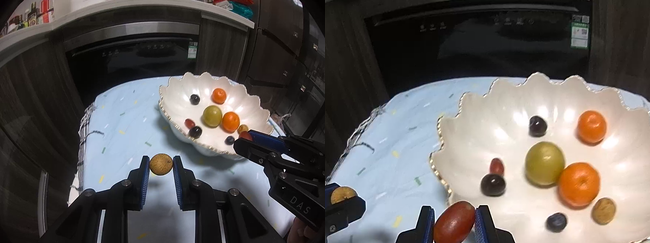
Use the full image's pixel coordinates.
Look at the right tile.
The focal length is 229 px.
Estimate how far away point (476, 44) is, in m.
0.52
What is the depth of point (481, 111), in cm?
30.6
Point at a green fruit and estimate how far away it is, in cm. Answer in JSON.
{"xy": [545, 163], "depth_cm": 22.6}
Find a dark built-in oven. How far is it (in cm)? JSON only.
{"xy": [480, 45], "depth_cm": 51.6}
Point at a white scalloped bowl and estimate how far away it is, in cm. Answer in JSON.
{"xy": [635, 229], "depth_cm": 14.8}
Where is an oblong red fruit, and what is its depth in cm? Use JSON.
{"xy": [453, 224], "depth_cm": 11.1}
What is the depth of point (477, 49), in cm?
52.6
